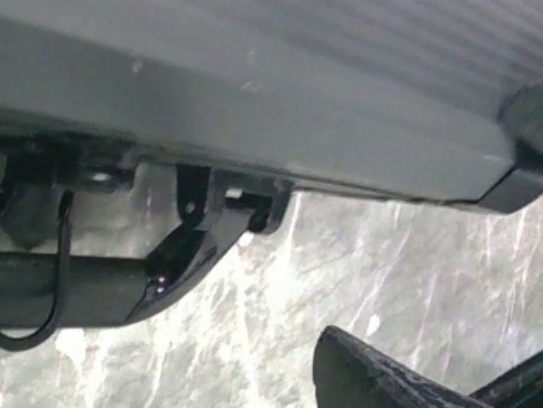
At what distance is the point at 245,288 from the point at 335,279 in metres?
0.060

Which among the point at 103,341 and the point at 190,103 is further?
the point at 103,341

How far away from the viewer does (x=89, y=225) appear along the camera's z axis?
22.0cm

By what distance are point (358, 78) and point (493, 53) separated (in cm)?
6.3

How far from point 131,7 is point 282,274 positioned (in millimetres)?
198

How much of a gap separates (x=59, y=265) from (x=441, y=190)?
0.368 ft

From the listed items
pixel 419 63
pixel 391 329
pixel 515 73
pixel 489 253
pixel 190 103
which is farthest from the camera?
pixel 489 253

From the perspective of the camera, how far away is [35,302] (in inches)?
7.20

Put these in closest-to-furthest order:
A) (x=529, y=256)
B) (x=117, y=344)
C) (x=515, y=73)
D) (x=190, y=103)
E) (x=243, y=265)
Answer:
(x=190, y=103), (x=515, y=73), (x=117, y=344), (x=243, y=265), (x=529, y=256)

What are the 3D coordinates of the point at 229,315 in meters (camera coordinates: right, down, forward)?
(-0.018, 0.046, 0.275)

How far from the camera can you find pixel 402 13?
0.169 m

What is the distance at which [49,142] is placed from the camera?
151mm

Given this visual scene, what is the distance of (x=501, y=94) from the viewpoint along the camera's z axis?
20.8 centimetres

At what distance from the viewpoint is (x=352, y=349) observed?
0.413ft

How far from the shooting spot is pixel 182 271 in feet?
0.696

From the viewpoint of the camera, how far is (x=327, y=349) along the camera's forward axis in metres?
0.139

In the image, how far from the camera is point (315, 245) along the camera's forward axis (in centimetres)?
31.2

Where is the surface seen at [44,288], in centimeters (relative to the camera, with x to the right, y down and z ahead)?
(-6.5, 2.4, 18.4)

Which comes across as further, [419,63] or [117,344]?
[117,344]

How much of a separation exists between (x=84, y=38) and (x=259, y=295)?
0.195 m

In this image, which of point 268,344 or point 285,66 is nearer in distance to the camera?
point 285,66

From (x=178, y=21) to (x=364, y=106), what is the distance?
5.6cm

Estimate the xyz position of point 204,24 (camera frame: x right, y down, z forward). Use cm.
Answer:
(-1.2, -3.2, 12.3)
